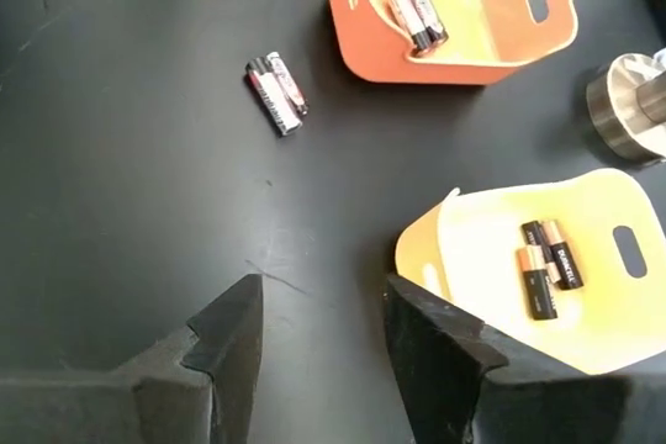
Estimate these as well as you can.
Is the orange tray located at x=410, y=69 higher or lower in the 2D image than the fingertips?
Higher.
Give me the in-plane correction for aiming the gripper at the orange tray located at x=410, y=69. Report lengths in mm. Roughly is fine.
Right by 73 millimeters; up by 58 millimeters.
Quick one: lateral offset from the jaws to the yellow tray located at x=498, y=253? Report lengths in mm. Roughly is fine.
Right by 132 millimeters.
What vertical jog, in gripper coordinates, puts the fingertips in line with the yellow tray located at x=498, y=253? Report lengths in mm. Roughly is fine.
Down by 53 millimeters.
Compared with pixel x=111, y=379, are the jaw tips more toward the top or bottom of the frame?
Top.
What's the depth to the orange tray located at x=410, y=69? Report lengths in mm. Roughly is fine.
255 millimeters.
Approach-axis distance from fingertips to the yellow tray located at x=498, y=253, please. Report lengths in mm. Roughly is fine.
139 millimeters.
